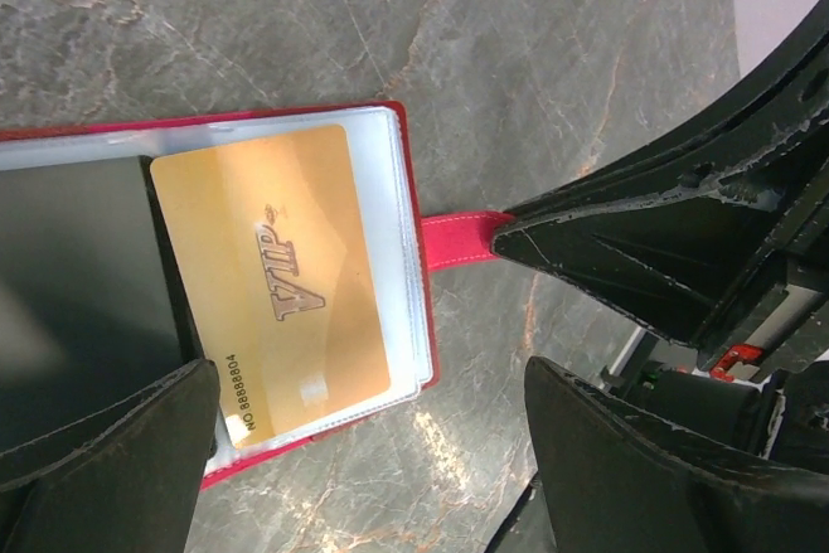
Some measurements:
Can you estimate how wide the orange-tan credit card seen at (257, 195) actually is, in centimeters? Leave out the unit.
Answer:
5.6
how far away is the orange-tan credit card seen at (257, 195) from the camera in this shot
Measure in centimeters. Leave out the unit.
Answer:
14.9
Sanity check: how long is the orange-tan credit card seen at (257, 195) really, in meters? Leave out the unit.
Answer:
0.083
